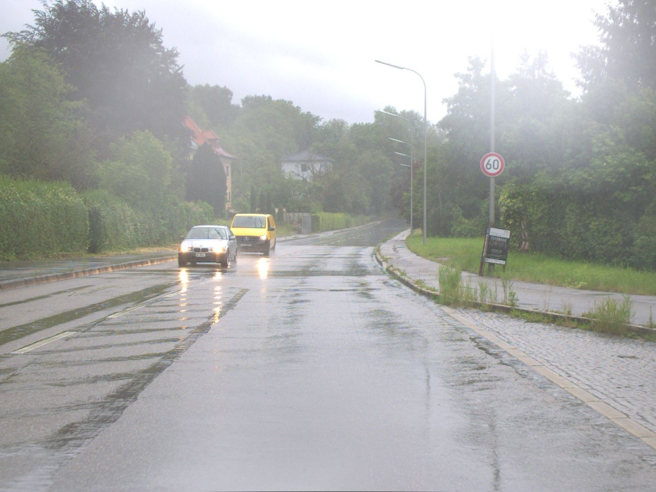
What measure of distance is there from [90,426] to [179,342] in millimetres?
6831

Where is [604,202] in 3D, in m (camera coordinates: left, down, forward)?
(-7.59, -1.18, 38.60)

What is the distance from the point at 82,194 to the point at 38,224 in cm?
641

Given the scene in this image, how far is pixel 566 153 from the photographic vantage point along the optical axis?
140ft

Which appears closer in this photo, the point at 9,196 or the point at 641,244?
the point at 641,244

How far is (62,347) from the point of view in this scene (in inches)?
612

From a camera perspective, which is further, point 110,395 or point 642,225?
point 642,225

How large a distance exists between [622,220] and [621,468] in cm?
2967

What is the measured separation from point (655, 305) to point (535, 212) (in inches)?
1071

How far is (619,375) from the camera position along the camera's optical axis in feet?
45.6

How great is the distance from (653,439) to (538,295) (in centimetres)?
1613

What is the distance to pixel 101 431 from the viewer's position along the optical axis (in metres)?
9.68

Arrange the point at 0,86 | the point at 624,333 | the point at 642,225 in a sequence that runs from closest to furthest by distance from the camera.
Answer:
the point at 624,333 → the point at 642,225 → the point at 0,86

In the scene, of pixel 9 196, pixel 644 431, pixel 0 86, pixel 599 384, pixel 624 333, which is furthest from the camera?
pixel 0 86

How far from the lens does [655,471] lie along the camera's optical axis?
8.46 meters

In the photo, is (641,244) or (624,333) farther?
(641,244)

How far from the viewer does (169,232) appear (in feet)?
230

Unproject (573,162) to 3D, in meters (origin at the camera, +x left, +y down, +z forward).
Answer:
(-7.41, -2.52, 42.42)

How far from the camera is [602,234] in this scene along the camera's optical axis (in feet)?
128

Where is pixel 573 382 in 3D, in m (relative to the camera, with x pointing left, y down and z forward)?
(-2.31, 1.27, 13.23)

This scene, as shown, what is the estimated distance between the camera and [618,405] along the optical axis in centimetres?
1167

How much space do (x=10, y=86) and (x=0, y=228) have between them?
9.80m

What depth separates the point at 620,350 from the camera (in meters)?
16.9
